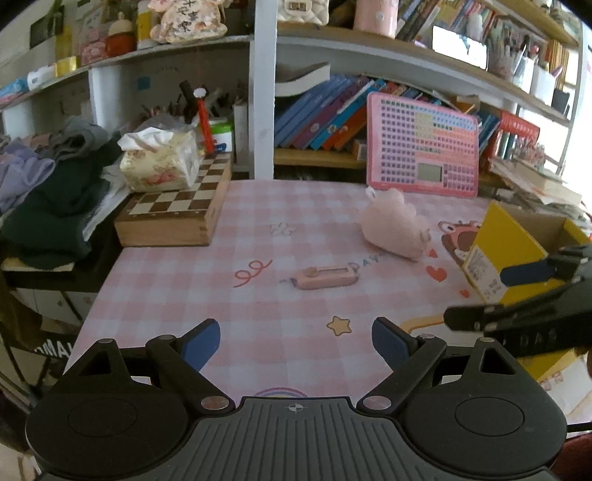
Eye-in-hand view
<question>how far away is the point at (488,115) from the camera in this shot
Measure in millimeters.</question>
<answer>586 millimeters.</answer>
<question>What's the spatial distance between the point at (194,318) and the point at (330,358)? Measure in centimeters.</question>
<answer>14.9 centimeters.</answer>
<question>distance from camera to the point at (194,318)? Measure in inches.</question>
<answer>11.1 inches.</answer>
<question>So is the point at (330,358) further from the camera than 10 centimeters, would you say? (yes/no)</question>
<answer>Yes.</answer>
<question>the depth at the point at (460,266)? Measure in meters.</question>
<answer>0.378 meters.</answer>
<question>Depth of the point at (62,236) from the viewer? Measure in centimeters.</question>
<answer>29.1 centimeters.</answer>
